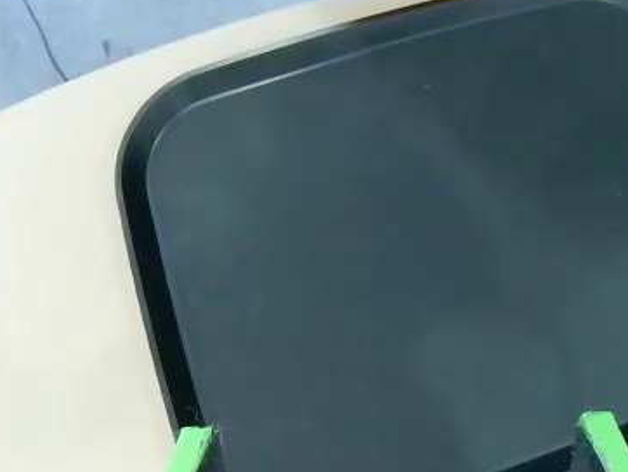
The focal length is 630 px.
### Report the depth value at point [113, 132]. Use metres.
0.353 m

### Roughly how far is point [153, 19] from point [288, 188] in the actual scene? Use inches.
47.2 in

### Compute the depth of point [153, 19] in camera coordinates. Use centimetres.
137.0 cm

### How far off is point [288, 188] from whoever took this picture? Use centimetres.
32.9 cm

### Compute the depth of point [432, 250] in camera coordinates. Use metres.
0.313 m

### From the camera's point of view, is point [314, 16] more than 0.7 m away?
no

